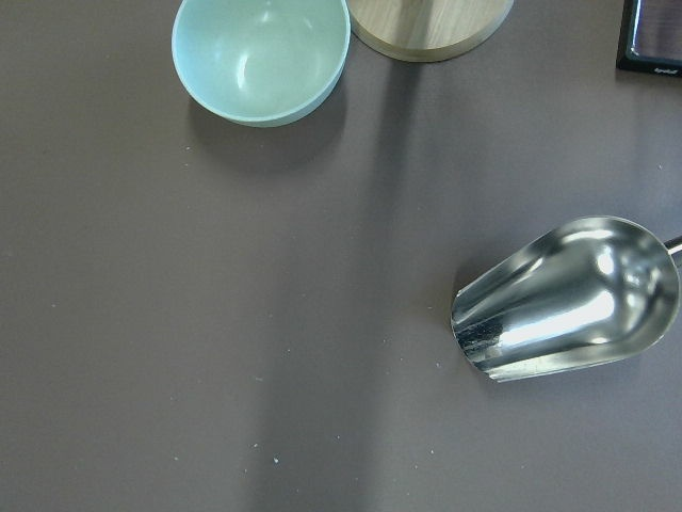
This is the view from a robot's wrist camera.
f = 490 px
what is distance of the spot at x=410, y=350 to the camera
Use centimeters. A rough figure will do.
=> 38
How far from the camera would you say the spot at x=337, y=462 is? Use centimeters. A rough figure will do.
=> 37
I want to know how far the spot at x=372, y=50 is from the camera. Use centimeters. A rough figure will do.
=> 41
